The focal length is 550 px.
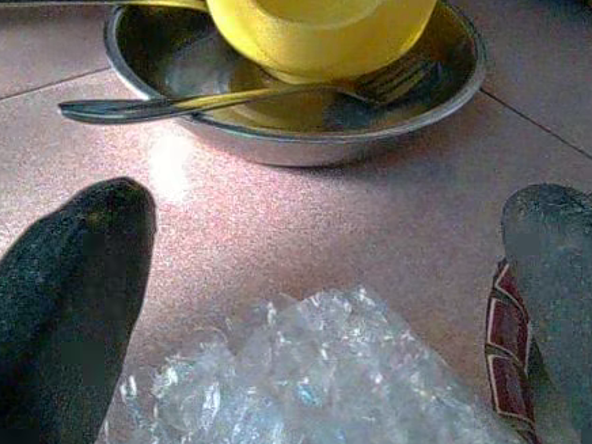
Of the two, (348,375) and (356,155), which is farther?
(356,155)

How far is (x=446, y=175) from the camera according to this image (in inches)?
8.65

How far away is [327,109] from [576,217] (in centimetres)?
17.0

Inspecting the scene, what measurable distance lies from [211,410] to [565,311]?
0.244 feet

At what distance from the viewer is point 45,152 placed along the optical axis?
0.217m

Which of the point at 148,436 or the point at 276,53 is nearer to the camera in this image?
the point at 148,436

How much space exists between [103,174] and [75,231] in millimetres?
145

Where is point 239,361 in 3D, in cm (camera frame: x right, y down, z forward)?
(-1.3, 3.1, 12.4)

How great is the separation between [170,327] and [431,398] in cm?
8.5

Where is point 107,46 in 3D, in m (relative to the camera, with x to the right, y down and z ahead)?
(-0.076, -0.070, 0.214)

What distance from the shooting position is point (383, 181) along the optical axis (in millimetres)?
215

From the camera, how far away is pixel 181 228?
0.194 meters

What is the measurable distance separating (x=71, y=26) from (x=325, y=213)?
0.184 meters

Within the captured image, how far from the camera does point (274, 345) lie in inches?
4.80

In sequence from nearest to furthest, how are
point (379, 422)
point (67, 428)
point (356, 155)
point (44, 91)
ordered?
1. point (67, 428)
2. point (379, 422)
3. point (356, 155)
4. point (44, 91)

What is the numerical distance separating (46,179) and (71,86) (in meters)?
0.062

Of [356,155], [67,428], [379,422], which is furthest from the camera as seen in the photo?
[356,155]

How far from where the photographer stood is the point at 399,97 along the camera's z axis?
0.243 metres

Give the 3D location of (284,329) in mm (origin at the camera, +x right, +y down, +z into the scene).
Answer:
(-3, 24, 123)

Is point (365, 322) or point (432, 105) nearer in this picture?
point (365, 322)

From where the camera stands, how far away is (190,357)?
130 millimetres

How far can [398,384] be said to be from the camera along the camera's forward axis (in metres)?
0.115

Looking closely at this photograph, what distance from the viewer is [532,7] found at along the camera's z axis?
31.9 cm
